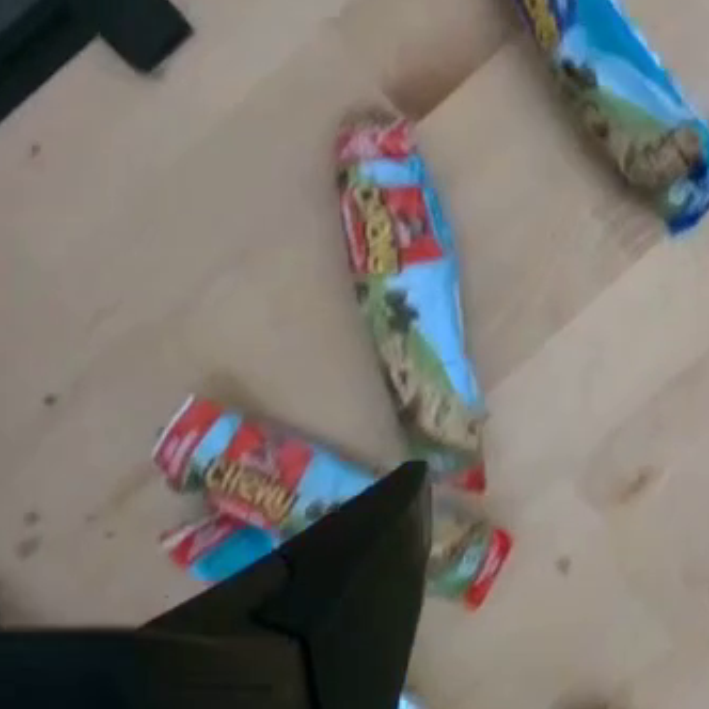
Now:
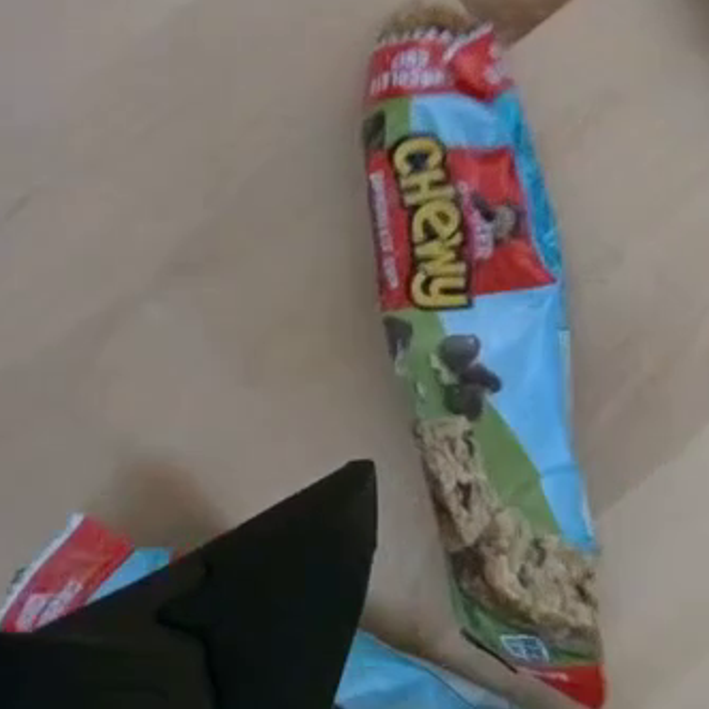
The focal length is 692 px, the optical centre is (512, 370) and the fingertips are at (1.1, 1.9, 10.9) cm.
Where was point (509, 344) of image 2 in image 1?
[423, 293]
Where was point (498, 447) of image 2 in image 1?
[419, 349]
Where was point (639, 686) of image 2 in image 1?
[516, 493]
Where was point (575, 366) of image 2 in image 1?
[463, 302]
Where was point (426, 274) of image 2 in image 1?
[374, 256]
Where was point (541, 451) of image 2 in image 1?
[443, 351]
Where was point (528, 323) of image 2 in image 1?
[434, 281]
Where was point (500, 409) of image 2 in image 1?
[419, 329]
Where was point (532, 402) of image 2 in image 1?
[438, 324]
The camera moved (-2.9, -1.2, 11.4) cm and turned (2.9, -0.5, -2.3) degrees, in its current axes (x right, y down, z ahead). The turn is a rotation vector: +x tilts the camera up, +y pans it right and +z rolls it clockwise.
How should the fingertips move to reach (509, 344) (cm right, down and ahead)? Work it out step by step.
Match in image 1: (423, 293)
Lens distortion: small
Without the rotation = (423, 293) rotated by (-2.9, 0.5, 2.3) degrees = (432, 325)
Shift in x = 432 − 509 = -77 px
Pixels from centre = 432 − 512 = -80 px
Depth = (focal length × move right − pixels from centre × move ahead) ÷ shift = (692 × (-2.9) − (-80) × 11.4) ÷ (-77) = (-2006.8 − (-912)) ÷ (-77) = -1094.8 ÷ (-77) = 14.2 cm
Right of the camera = (x − centre x) × depth ÷ focal length = (509 − 512) × 14.2 ÷ 692 = -0.1 cm
Down from the camera = (y − centre y) × depth ÷ focal length = (344 − 370) × 14.2 ÷ 692 = -0.5 cm
From the fingertips = (right, down, depth) − fingertips = (-0.1, -0.5, 14.2) − (1.1, 1.9, 10.9) = (-1.2, -2.4, 3.3) cm
Would closing now pinch that exact spot? no
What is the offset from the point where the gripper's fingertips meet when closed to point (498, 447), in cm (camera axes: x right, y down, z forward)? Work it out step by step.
Match in image 1: (419, 349)
Lens distortion: small
Without the rotation = (419, 349) rotated by (-2.9, 0.5, 2.3) degrees = (425, 380)
Shift in x = 425 − 498 = -73 px
Pixels from centre = 425 − 512 = -87 px
Depth = (focal length × move right − pixels from centre × move ahead) ÷ shift = (692 × (-2.9) − (-87) × 11.4) ÷ (-73) = (-2006.8 − (-991.8)) ÷ (-73) = -1015 ÷ (-73) = 13.9 cm
Right of the camera = (x − centre x) × depth ÷ focal length = (498 − 512) × 13.9 ÷ 692 = -0.3 cm
Down from the camera = (y − centre y) × depth ÷ focal length = (447 − 370) × 13.9 ÷ 692 = 1.5 cm
From the fingertips = (right, down, depth) − fingertips = (-0.3, 1.5, 13.9) − (1.1, 1.9, 10.9) = (-1.4, -0.4, 3.0) cm
Would closing now pinch that exact spot? no
